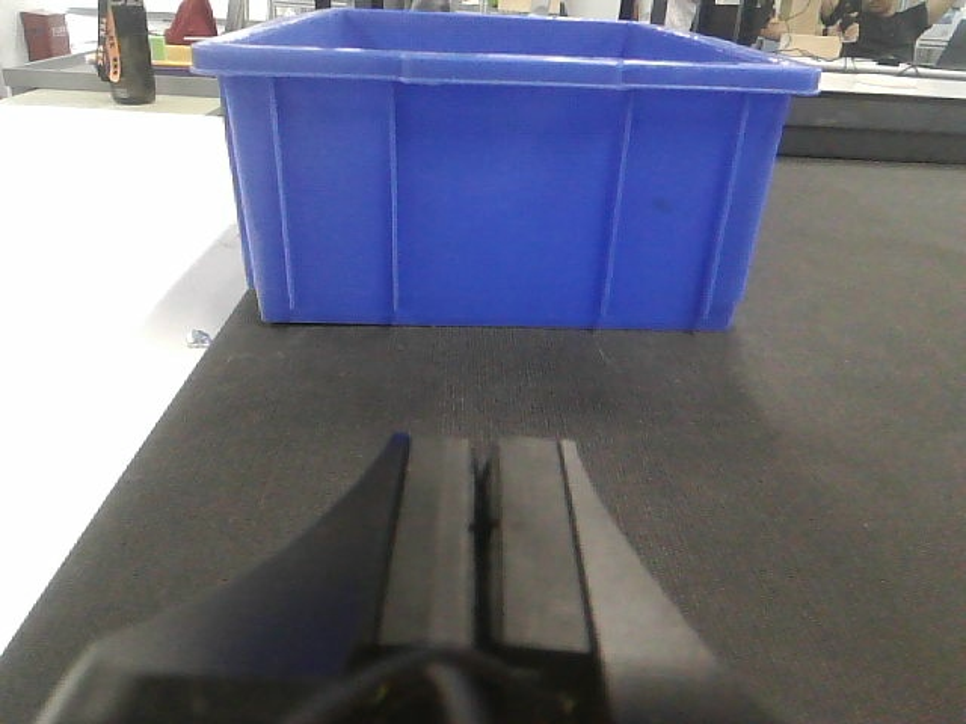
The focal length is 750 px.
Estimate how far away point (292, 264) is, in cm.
46.5
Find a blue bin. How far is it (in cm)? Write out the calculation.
Position in the image: (498, 181)
Edges: (229, 164), (771, 174)
Apparent span = √((771 - 229)² + (174 - 164)²) = 542 px
Real span ≈ 32.3 cm
Distance = focal length · real span / apparent span = 750 · 32.3 / 542 = 44.7 cm
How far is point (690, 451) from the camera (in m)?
0.375
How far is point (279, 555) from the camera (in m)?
0.089
